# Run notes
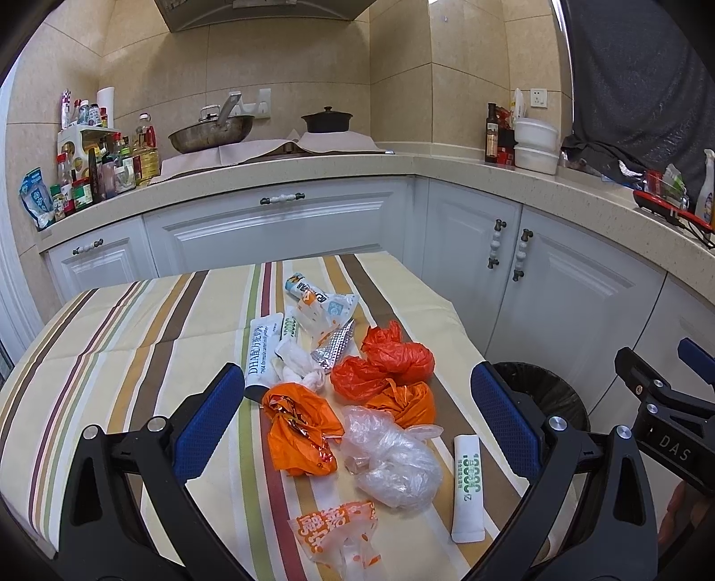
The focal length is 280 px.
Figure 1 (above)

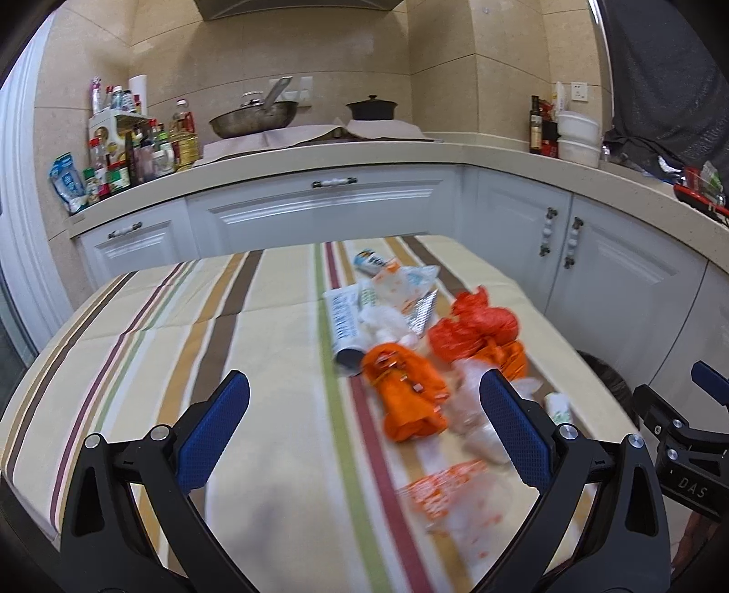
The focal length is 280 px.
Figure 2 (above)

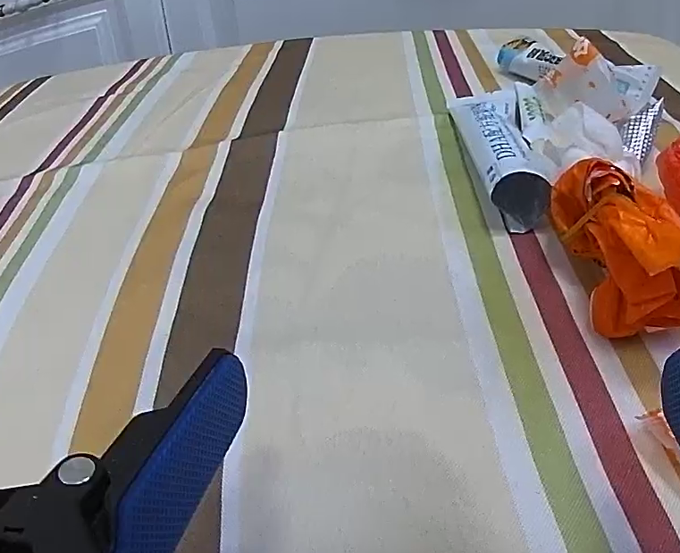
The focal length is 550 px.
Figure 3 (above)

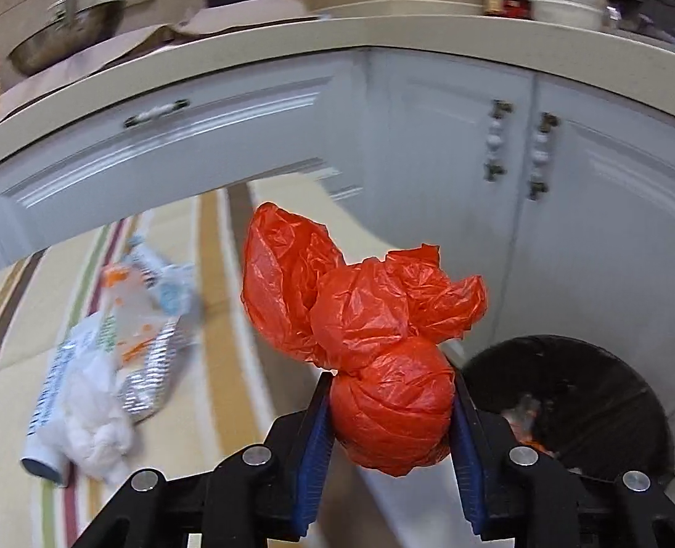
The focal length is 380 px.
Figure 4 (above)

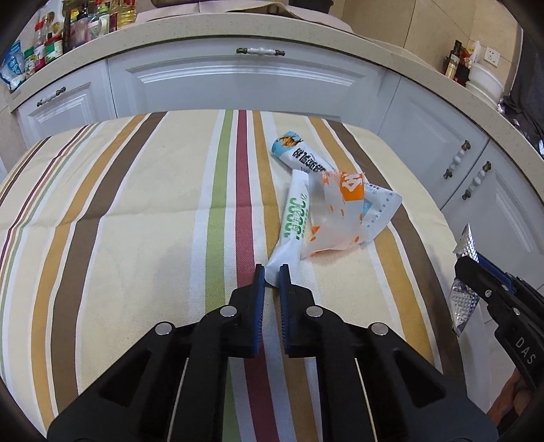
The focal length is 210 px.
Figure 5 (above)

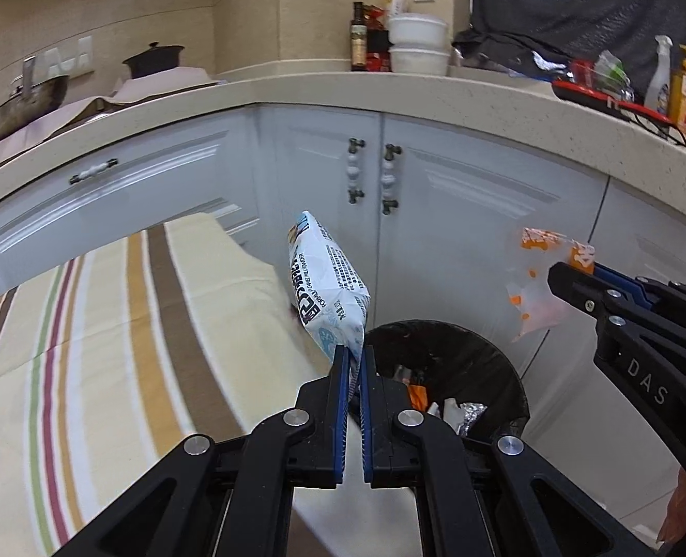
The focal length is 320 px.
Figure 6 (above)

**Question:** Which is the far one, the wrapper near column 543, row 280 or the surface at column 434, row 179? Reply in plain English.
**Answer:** The surface at column 434, row 179 sits farther back.

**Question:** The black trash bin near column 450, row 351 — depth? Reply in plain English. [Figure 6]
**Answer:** 18.8 in, roughly.

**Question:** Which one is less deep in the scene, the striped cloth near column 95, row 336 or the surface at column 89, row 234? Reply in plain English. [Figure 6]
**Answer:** The striped cloth near column 95, row 336 is the nearer one.

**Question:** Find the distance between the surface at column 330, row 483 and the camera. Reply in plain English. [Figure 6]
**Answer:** Depth: 2.6 in.

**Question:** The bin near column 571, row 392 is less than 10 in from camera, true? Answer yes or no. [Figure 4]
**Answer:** No

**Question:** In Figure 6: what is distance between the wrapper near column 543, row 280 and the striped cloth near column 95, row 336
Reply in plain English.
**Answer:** About 14.1 in, straight-line.

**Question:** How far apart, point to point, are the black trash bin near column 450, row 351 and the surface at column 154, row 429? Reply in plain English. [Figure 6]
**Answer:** 16.9 in or so.

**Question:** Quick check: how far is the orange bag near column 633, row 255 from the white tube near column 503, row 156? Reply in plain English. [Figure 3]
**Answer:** That's roughly 3.6 in.

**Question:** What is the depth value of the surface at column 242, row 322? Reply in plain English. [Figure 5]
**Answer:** The surface at column 242, row 322 sits about 3.0 in away.

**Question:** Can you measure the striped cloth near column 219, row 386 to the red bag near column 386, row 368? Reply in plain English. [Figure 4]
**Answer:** Looks like 5.4 in.

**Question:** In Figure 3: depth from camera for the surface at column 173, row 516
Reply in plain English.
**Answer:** Estimated at 3.5 in.

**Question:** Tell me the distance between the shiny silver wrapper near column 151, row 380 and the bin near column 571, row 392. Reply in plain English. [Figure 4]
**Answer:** Straight line: 18.4 in.

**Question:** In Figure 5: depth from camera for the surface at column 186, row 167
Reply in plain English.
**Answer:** It's about 7.2 in away.

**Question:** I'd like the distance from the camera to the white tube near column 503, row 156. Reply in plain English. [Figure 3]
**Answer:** Approximately 8.9 in.

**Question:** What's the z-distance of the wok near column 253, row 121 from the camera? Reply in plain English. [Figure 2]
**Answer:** About 26.6 in from the camera.

